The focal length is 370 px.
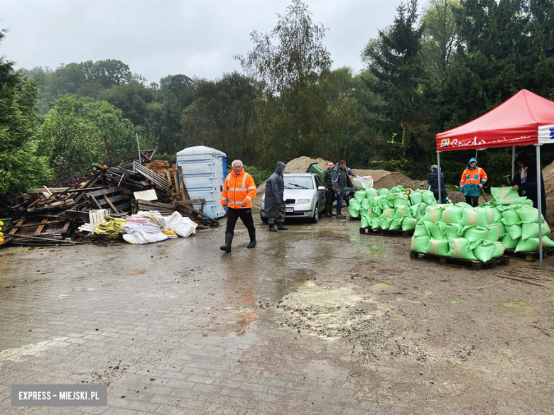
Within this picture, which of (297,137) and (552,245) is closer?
(552,245)

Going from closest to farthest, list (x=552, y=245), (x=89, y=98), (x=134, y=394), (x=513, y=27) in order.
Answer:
(x=134, y=394)
(x=552, y=245)
(x=513, y=27)
(x=89, y=98)

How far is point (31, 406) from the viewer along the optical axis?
2871 mm

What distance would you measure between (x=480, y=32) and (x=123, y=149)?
32737mm

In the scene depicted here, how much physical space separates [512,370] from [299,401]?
1.86m

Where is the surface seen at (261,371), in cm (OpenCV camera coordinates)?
(-13, 144, 328)

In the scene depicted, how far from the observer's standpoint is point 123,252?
28.9 feet

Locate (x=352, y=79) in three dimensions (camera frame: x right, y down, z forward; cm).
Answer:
(835, -1411, 4125)

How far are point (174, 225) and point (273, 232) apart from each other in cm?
291

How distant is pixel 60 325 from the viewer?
4.44 meters

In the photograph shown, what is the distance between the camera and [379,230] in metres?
9.97

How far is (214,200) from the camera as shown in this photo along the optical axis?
1375 centimetres

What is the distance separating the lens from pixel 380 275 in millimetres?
6152

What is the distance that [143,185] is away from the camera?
1213cm

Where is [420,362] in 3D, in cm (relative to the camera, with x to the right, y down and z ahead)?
(128, 139, 335)

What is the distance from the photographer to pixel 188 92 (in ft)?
158

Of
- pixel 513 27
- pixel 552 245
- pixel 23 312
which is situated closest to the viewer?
pixel 23 312

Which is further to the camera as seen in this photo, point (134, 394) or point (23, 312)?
point (23, 312)

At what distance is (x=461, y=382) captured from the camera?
3.02 m

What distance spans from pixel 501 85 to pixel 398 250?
17.6 m

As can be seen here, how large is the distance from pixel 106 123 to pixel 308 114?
93.5ft

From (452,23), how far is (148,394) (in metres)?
41.4
